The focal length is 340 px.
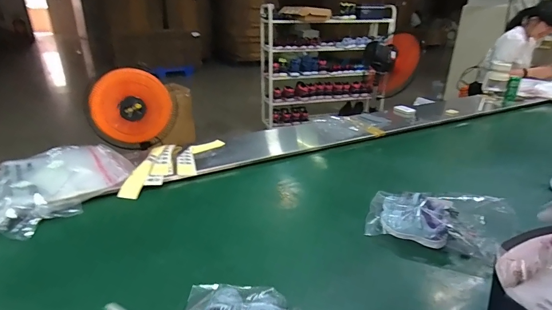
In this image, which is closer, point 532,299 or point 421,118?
point 532,299

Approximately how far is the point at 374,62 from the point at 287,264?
1.490m

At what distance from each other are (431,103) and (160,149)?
1.303 meters

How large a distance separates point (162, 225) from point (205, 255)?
6.13 inches

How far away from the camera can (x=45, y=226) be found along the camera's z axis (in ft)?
2.708

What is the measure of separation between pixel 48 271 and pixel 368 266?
2.323ft

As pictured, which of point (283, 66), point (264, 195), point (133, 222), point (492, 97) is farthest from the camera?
point (283, 66)

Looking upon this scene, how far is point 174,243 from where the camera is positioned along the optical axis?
80.4cm

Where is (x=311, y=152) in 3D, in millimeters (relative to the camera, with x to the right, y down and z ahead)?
(127, -9, 1194)

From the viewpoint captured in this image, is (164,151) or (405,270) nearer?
(405,270)

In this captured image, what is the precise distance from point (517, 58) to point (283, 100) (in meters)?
1.572

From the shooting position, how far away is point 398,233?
0.792 metres

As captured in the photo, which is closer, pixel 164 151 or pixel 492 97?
pixel 164 151

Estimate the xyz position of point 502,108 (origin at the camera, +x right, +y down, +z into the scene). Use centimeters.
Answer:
(116.3, -23.7, 172.6)

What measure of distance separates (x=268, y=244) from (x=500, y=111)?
61.42 inches

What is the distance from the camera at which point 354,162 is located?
3.885ft

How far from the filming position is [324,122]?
1427mm

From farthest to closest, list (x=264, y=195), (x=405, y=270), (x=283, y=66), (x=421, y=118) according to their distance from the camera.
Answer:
1. (x=283, y=66)
2. (x=421, y=118)
3. (x=264, y=195)
4. (x=405, y=270)

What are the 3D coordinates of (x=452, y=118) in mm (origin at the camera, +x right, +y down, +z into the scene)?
(798, -167, 1522)

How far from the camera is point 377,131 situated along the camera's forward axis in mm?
1355

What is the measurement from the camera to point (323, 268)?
791mm

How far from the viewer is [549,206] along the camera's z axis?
0.762 meters

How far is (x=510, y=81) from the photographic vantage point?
1.622 m
